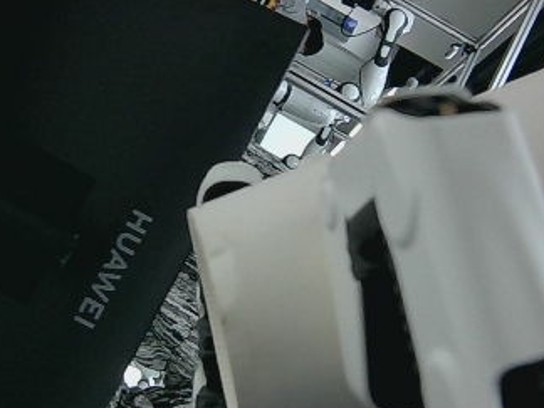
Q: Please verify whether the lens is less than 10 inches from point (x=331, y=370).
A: Yes
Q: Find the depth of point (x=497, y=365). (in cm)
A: Close to 8.3 centimeters.
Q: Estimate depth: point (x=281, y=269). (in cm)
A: Its depth is about 13.0 centimeters.
